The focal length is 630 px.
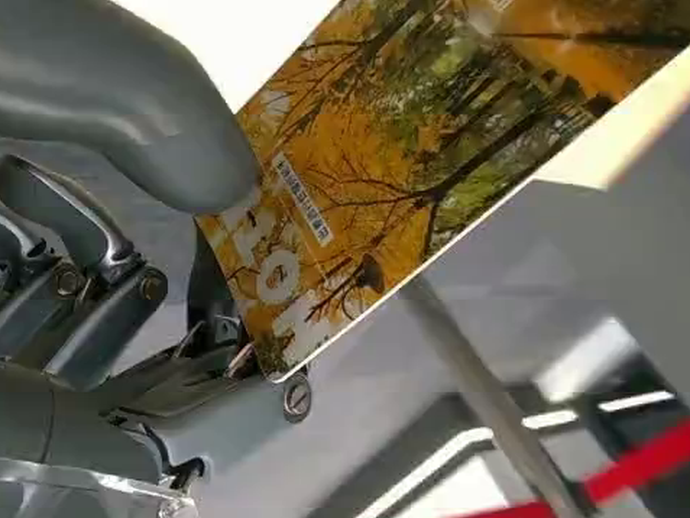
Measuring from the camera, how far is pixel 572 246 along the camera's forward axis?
1011mm

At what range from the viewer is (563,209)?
40.89 inches

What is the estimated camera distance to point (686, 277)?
2.962ft

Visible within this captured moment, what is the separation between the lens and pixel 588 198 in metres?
1.02

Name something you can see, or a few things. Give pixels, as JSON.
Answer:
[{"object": "card", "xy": [426, 110]}]

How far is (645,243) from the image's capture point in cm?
94.7

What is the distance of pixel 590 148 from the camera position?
47.6 centimetres

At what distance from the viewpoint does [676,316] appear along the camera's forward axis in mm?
896

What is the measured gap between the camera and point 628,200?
0.98 m
